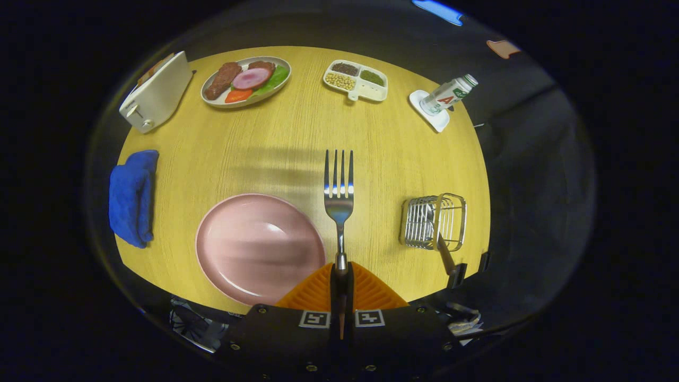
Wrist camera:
<question>Identify whichever of the round wooden desk at <297, 143> and the utensil handle at <445, 254> lies farther from the camera. Answer in a sentence.</question>
<answer>The round wooden desk is further.</answer>
<question>Verify: the spot at pixel <332, 295> has smaller depth from the camera than the pink plate at <260, 246>.</question>
<answer>Yes.</answer>
<question>How big is the depth gap between the white coaster at <439, 122> and the fork at <339, 207>, in cm? Tell me briefly.</question>
<answer>Approximately 26.8 cm.</answer>
<question>is the spot at pixel <331, 291> more distant from the lens than the spot at pixel <258, 252></question>
<answer>No.</answer>
<question>The spot at pixel <369, 294> is how far from the camera, in cm? Answer in a sentence.</question>
<answer>The depth is 8.9 cm.</answer>
<question>Depth of the spot at pixel <393, 179> from the viewer, in cm? Tell me briefly.</question>
<answer>About 32.8 cm from the camera.</answer>
